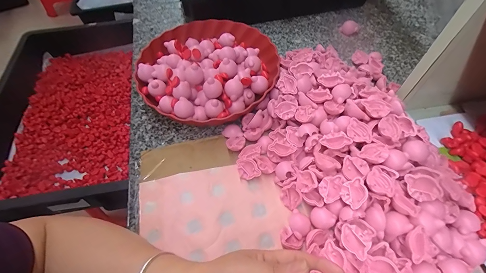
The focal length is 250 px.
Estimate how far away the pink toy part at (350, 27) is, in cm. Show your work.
Endpoints: (339, 28), (359, 28)
Physical size ≈ 4.3 cm
Apparent size = 359 - 339 = 20 px
Depth = focal length * physical size / apparent size = 250 * 4.3 / 20 = 53.8 cm
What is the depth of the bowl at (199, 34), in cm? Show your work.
Endpoints: (133, 73), (279, 73)
Physical size ≈ 26.0 cm
Apparent size = 279 - 133 = 146 px
Depth = focal length * physical size / apparent size = 250 * 26.0 / 146 = 44.5 cm
